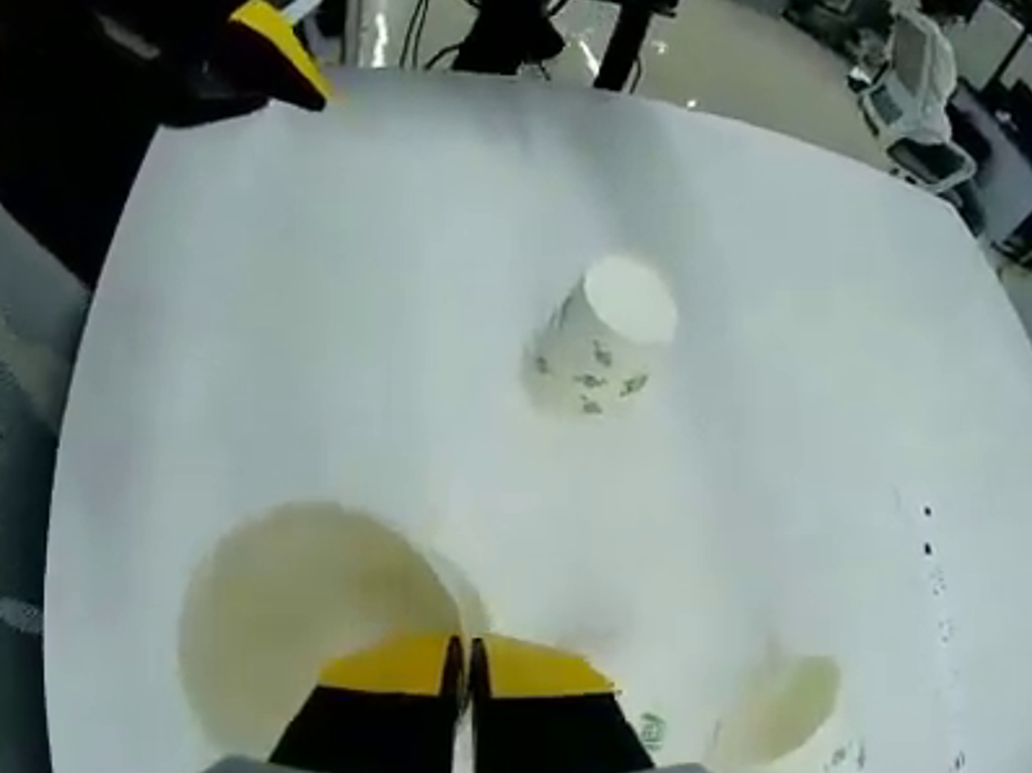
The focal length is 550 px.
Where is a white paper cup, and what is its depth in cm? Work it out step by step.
Position in the image: (595, 359)
Edges: (561, 308), (651, 378)
Span in pixels = √((651 - 561)² + (378 - 308)²) = 114 px
Physical span ≈ 5.7 cm
Depth = focal length × physical span / span in pixels = 550 × 5.7 / 114 = 27.5 cm
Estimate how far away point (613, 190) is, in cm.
42.3
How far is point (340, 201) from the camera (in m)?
0.365
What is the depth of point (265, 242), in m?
0.336
